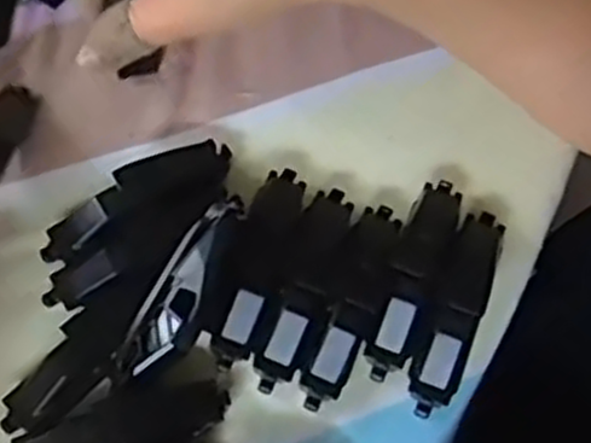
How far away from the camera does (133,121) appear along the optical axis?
1.251 ft

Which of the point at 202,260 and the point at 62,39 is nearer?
the point at 202,260

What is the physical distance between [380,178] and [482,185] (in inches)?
1.67

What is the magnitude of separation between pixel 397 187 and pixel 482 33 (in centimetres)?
7.0

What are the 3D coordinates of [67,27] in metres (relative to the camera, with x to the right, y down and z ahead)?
(-0.101, -0.086, 0.407)

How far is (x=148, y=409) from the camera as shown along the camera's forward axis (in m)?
0.331

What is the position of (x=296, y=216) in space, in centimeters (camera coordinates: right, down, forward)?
(0.0, -0.2, 36.1)

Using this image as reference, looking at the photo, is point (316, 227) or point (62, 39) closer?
point (316, 227)

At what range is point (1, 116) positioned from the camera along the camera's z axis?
0.371 meters

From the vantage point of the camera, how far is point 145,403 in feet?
1.088

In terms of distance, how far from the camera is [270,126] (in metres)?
0.383

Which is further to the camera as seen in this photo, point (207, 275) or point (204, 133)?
point (204, 133)

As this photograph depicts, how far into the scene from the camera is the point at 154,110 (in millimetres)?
385

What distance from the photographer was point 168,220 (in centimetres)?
35.4

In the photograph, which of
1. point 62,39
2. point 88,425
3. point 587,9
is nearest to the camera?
point 88,425

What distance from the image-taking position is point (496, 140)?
15.02 inches

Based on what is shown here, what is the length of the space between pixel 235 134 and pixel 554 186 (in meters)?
0.133

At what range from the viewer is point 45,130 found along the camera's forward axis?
0.383 metres

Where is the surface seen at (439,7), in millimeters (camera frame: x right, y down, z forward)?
(56, -83, 356)

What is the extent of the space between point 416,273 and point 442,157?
6.2 cm

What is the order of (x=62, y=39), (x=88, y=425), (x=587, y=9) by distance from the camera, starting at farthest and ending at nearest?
(x=62, y=39)
(x=587, y=9)
(x=88, y=425)

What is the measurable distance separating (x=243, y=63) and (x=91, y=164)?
0.077 meters

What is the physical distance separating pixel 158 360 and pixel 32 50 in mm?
159
